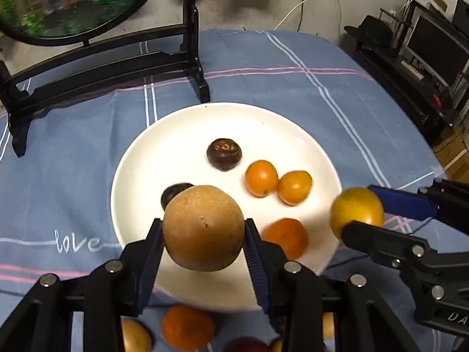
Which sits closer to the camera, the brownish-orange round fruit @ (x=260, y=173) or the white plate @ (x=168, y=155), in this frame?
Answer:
the brownish-orange round fruit
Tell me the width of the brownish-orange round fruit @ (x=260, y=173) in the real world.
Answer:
3.7 cm
